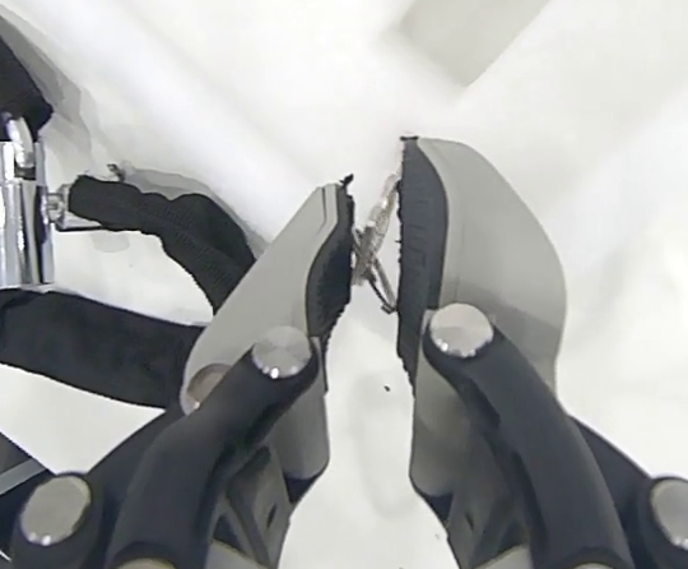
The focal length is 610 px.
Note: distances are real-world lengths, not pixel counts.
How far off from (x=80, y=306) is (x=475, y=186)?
0.208 meters

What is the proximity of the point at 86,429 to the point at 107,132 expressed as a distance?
16.3 centimetres

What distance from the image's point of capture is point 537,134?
0.133 metres

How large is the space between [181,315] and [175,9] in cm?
13.4

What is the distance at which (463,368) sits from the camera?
0.080 metres

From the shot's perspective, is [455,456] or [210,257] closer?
[455,456]

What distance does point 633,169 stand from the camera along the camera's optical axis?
127 millimetres

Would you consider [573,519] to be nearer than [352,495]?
Yes

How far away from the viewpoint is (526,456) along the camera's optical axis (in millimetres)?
72

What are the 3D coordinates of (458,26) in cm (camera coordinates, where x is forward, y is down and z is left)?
(12.8, -5.7, -2.5)

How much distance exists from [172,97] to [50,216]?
0.083m

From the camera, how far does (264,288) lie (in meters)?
0.104

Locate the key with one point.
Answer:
(375, 245)

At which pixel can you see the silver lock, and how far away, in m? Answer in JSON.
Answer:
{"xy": [15, 214], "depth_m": 0.207}

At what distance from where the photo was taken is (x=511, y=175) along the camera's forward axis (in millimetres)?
139

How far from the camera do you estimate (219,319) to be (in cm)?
10.0

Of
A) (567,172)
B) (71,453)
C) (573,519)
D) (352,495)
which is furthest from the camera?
(71,453)

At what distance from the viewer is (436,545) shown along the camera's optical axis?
0.883ft

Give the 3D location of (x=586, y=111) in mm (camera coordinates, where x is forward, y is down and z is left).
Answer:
(126, -37, -53)
